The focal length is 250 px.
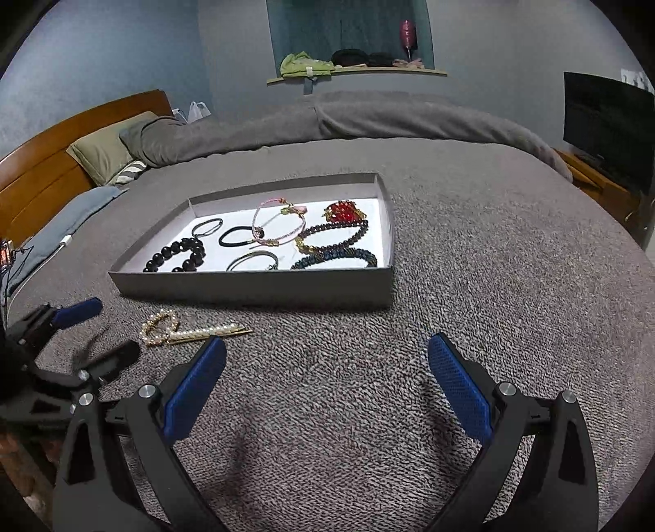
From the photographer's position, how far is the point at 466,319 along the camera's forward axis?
146mm

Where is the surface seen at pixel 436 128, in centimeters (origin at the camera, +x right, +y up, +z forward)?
(31.9, 40.1, 59.1)

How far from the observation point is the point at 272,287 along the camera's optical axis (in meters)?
0.170

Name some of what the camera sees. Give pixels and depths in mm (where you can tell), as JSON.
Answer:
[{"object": "black bead bracelet", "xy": [180, 256]}, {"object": "pink cord bracelet", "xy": [278, 223]}, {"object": "blue bead bracelet", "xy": [335, 255]}, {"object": "grey bedspread", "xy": [471, 254], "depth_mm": 194}, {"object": "black hair tie", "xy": [238, 237]}]

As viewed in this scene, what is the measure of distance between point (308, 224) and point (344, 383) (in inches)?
7.44

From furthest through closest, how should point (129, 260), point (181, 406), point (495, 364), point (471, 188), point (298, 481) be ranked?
point (471, 188) > point (129, 260) > point (495, 364) > point (298, 481) > point (181, 406)

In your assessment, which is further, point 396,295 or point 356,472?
point 396,295

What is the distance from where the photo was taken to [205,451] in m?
0.110

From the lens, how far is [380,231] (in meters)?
0.248

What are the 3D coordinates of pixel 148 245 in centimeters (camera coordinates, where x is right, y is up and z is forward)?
(-23.2, 3.0, 27.3)

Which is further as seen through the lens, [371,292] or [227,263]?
[227,263]

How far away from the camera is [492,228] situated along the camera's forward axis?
0.222m

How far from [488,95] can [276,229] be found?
2460 mm

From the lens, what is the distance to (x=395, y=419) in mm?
115

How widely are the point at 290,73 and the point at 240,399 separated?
2.442 metres

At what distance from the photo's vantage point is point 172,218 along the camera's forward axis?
319mm

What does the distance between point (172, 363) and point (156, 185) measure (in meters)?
0.758

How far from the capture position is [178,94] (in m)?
1.528
